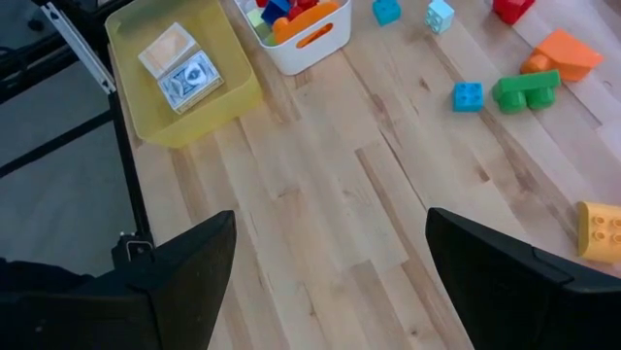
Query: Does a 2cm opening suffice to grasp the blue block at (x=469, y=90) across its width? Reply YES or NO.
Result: NO.
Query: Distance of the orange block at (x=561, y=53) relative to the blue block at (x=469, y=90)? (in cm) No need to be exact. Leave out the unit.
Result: 11
